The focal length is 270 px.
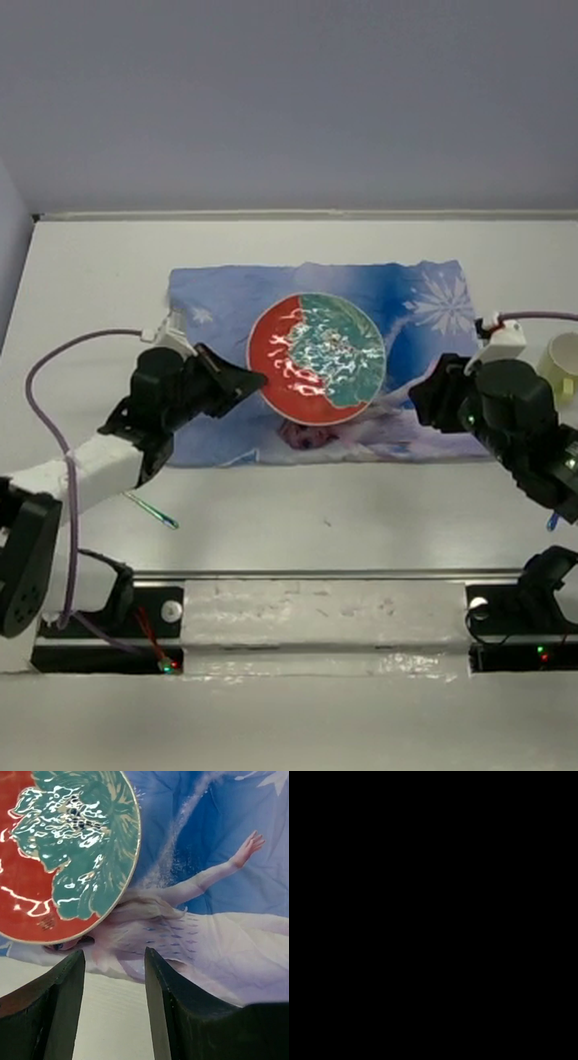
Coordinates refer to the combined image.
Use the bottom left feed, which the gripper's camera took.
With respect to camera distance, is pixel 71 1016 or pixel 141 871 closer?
pixel 71 1016

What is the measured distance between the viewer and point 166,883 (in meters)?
0.34

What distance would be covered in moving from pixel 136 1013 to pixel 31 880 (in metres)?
0.20

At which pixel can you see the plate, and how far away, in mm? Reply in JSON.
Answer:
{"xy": [49, 842], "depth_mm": 283}

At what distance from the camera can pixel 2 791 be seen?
285 mm

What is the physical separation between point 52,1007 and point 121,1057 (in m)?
0.28

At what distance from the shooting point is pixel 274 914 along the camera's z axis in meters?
0.30

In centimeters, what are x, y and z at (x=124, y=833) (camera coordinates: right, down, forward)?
(-1.9, -7.7, 25.8)

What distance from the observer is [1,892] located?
11.47 inches

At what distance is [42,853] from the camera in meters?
0.29

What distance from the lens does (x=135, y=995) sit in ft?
1.07

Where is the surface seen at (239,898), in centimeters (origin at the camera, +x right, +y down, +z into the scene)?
(10.4, -1.9, 31.1)

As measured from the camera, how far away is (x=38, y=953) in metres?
0.37

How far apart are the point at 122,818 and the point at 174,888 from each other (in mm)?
112

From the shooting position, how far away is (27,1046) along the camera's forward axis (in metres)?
0.06

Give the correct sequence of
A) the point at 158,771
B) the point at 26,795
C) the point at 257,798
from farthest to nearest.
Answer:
1. the point at 158,771
2. the point at 257,798
3. the point at 26,795

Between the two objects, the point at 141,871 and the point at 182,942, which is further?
the point at 141,871

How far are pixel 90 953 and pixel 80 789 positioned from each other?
0.616 ft
